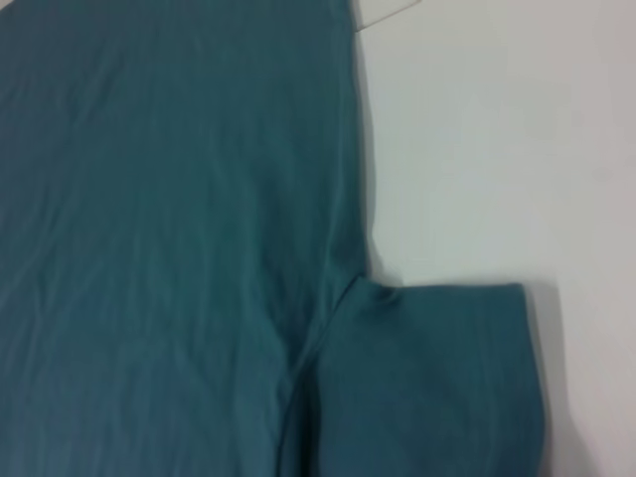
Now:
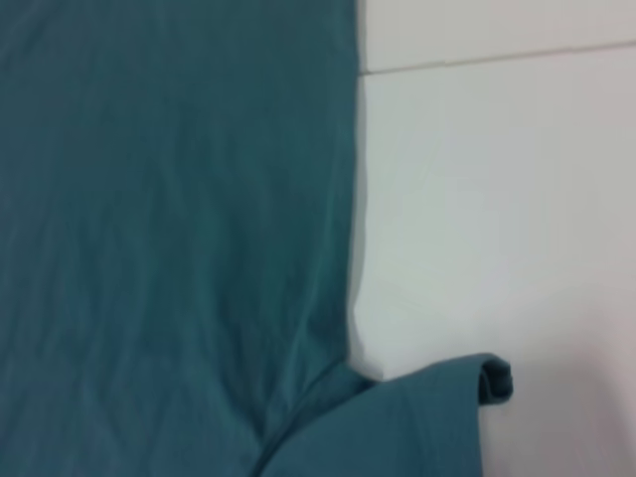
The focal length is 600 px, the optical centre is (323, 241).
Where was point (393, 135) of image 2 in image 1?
[388, 74]
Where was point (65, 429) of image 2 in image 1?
[160, 382]
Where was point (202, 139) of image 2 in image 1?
[234, 128]
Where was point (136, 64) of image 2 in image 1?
[180, 84]
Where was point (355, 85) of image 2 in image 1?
[351, 43]
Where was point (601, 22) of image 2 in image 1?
out of view
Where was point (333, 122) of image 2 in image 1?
[336, 80]
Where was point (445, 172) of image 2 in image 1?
[436, 91]
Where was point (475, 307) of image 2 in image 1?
[475, 201]
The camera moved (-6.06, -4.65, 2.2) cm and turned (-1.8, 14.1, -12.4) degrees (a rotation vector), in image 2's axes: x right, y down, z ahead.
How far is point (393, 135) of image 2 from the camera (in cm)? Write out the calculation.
In image 1: (388, 74)
Lens distortion: small
Without the rotation = (388, 74) rotated by (1.8, -14.1, 12.4) degrees = (277, 56)
Parallax in x = 277 - 393 = -116 px
Pixels from centre = 277 - 323 = -46 px
Depth = (focal length · move right - pixels from centre · move ahead) / parallax = (600 · (-6.06) - (-46) · 2.2) / (-116) = (-3636 - (-101.2)) / (-116) = -3534.8 / (-116) = 30.5 cm
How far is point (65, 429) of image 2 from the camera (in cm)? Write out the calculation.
In image 1: (160, 382)
Lens distortion: small
Without the rotation = (160, 382) rotated by (1.8, -14.1, 12.4) degrees = (-40, 318)
Parallax in y = 318 - 429 = -111 px
Pixels from centre = 318 - 241 = 77 px
Depth = (focal length · move down - pixels from centre · move ahead) / parallax = (600 · (-4.65) - 77 · 2.2) / (-111) = (-2790 - 169.4) / (-111) = -2959.4 / (-111) = 26.7 cm
